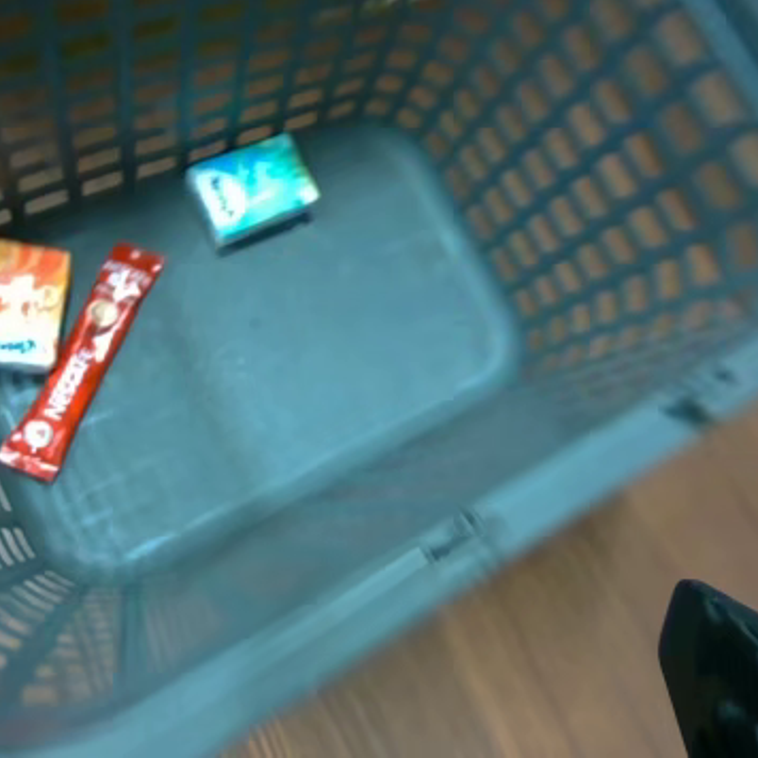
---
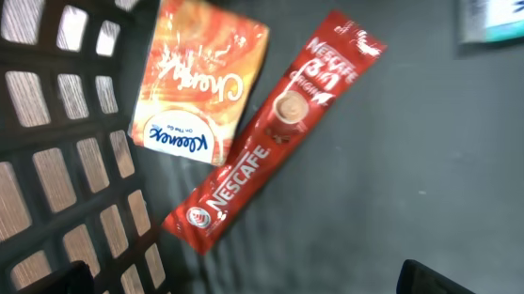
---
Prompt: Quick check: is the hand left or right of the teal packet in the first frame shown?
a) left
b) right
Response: b

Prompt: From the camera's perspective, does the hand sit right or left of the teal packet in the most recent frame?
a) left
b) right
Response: a

